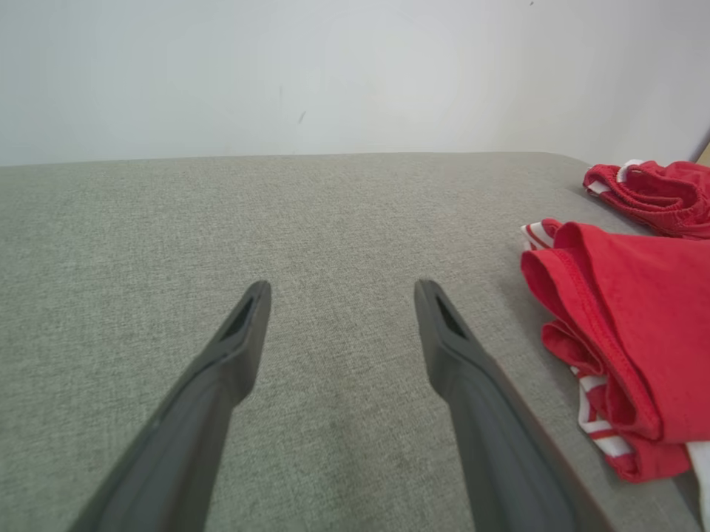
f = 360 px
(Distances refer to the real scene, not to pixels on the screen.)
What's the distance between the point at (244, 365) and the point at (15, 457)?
10 centimeters
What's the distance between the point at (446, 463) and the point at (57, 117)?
54 centimeters
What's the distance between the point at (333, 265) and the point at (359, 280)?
2 centimeters
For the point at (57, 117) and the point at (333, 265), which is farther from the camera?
the point at (57, 117)
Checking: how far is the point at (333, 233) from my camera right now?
25 centimeters
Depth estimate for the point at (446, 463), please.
14 centimeters
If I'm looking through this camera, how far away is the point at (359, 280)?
21 centimeters
